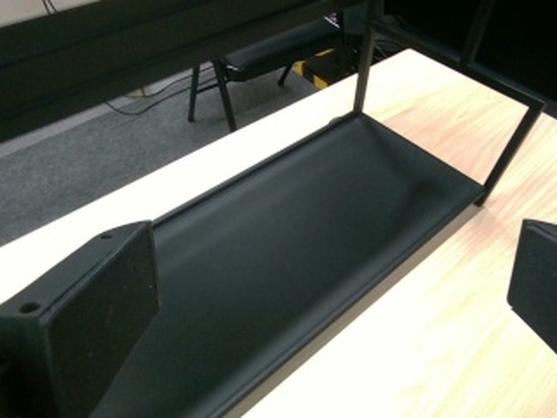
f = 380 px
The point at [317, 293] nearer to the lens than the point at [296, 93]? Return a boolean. True
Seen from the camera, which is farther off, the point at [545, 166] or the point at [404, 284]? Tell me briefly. The more distant is the point at [545, 166].
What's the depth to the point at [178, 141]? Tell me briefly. 164.0 centimetres from the camera.
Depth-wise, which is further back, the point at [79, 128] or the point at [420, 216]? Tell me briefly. The point at [79, 128] is more distant.
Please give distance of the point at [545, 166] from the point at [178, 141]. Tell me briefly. I'd say 142.5 centimetres.
